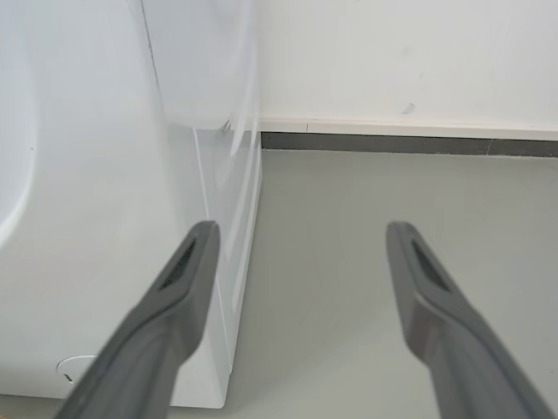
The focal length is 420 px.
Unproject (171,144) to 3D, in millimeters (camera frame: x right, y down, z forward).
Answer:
(-65, -40, 260)

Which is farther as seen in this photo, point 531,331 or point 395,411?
point 531,331

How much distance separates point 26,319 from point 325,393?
0.344 meters

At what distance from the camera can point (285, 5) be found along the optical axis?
761 mm

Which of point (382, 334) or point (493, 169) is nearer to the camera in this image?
point (382, 334)

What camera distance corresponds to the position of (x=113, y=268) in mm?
329

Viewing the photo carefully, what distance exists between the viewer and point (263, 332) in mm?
601

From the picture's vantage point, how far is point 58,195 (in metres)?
0.282

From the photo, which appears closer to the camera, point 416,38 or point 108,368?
point 108,368

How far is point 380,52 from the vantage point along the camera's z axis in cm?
79.7

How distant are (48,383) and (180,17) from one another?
1.369 feet

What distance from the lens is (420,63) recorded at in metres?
0.802

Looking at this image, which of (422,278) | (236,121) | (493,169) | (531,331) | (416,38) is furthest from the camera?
(493,169)

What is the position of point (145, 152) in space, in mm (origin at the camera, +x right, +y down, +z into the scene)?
(-80, -35, 256)

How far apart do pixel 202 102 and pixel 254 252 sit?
1.374ft

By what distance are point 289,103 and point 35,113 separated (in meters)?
0.678

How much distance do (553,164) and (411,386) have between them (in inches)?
25.32

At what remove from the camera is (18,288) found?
35.3 cm

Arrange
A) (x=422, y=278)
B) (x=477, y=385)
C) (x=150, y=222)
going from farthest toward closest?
(x=150, y=222) → (x=422, y=278) → (x=477, y=385)

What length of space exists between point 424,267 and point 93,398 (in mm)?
69

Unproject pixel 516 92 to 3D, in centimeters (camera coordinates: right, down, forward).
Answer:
(47.5, -23.6, 82.3)

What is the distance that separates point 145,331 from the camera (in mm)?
80

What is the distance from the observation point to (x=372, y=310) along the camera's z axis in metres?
0.620
